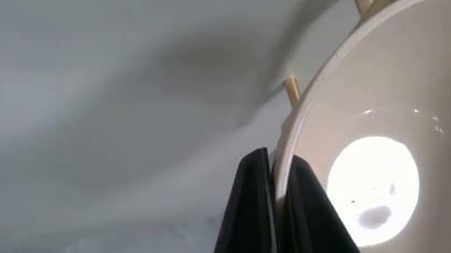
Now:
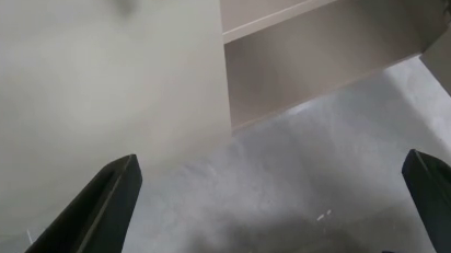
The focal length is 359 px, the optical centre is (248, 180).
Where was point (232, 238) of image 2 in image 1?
out of view
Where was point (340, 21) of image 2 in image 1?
hidden
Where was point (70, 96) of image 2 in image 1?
[163, 165]
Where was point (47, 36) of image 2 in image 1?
[191, 133]
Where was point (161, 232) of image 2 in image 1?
out of view
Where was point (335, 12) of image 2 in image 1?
hidden
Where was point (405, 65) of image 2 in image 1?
hidden
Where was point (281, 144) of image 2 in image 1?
hidden
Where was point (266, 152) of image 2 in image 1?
hidden
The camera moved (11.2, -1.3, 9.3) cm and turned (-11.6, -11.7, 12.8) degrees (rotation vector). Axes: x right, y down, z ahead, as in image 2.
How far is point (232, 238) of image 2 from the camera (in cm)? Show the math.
Same point in image 1: out of view, so can't triangulate
Depth by eye ≈ 68.6 cm
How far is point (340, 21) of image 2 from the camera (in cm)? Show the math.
Same point in image 1: hidden, so can't triangulate
Depth by eye ≈ 60.6 cm
